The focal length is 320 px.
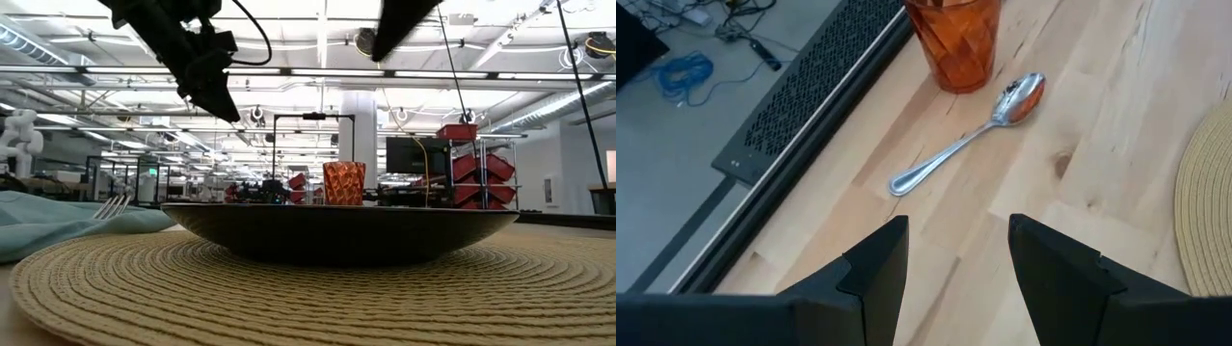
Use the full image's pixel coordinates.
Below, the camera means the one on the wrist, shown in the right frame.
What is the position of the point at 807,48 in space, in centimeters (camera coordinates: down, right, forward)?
(-29.8, -27.6, 77.3)

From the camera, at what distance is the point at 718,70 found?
5.686 ft

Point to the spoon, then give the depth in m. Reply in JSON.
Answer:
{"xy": [969, 143], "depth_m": 0.319}

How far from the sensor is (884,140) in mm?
340

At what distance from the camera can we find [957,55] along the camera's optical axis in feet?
0.984

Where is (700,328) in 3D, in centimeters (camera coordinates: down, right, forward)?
(1.7, -2.5, 3.6)

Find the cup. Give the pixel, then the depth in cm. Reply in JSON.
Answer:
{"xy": [952, 37], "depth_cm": 28.1}

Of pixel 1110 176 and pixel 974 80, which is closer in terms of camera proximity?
pixel 1110 176

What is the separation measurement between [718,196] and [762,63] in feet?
2.431

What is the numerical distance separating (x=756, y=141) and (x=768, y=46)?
133.0 centimetres

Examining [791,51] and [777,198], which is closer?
[777,198]

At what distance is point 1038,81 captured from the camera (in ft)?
0.993

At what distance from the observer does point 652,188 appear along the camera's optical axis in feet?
4.770

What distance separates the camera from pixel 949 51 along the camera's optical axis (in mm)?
296

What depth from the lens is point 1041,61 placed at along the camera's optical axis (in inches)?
13.67

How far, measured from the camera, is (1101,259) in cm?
7.2

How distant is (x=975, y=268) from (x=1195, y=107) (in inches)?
9.84

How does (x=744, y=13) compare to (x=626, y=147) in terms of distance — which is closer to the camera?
(x=626, y=147)

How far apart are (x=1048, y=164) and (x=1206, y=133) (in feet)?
0.449
